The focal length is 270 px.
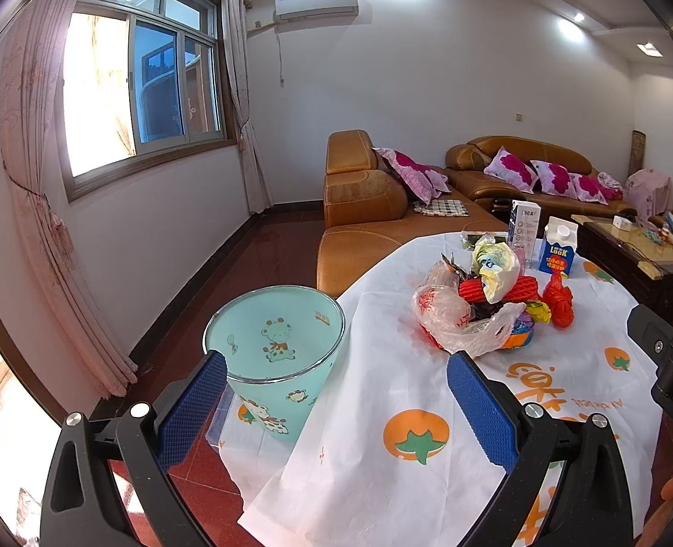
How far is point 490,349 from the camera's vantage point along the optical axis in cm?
25.5

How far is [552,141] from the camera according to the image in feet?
7.33

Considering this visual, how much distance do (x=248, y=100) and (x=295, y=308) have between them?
251.0cm

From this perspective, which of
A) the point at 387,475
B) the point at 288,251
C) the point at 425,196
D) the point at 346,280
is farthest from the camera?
the point at 288,251

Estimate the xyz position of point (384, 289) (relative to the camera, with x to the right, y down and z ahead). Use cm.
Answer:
(7.6, 2.5, 43.5)

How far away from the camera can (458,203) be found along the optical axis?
5.184 feet

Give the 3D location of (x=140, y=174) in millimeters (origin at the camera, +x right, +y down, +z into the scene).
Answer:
(-1018, -518, 1090)

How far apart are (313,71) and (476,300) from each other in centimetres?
278.3

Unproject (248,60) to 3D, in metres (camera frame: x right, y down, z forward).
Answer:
(-0.897, -2.185, 2.086)

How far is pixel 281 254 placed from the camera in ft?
6.99

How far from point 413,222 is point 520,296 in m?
1.08

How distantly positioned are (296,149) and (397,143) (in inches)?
39.88

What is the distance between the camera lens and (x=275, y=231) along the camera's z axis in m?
2.57

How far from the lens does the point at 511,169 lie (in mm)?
1928

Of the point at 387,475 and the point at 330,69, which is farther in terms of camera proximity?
the point at 330,69

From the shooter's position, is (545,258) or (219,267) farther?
(219,267)

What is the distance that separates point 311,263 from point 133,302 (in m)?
1.22

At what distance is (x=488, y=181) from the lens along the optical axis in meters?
1.86

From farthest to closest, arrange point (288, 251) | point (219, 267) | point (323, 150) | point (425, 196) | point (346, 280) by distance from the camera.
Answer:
point (323, 150)
point (288, 251)
point (219, 267)
point (425, 196)
point (346, 280)

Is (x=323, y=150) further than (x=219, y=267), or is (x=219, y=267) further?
(x=323, y=150)

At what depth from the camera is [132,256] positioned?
1.07 meters

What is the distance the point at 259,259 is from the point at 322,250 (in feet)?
3.62

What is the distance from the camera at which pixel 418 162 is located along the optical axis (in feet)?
8.51
